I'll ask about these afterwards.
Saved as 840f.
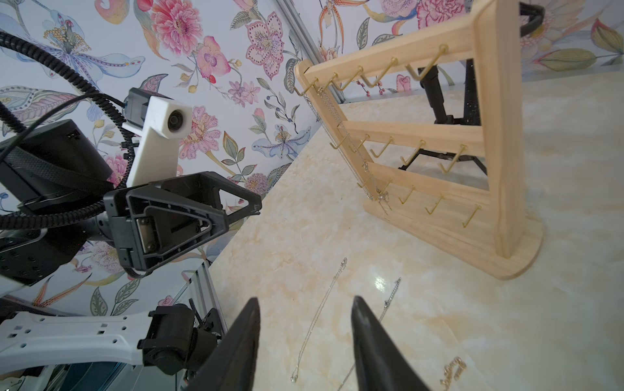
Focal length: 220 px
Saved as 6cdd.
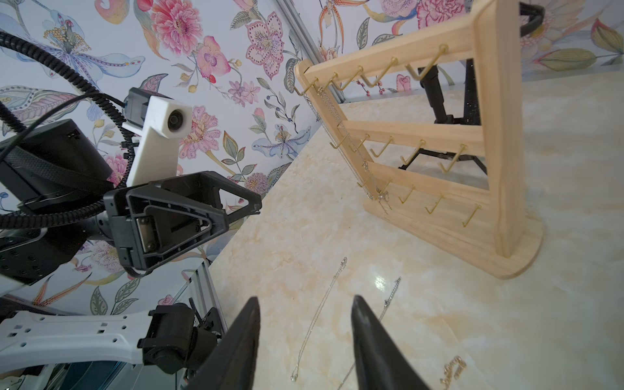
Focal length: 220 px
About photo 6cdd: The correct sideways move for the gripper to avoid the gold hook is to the left.
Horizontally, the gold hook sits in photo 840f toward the right.
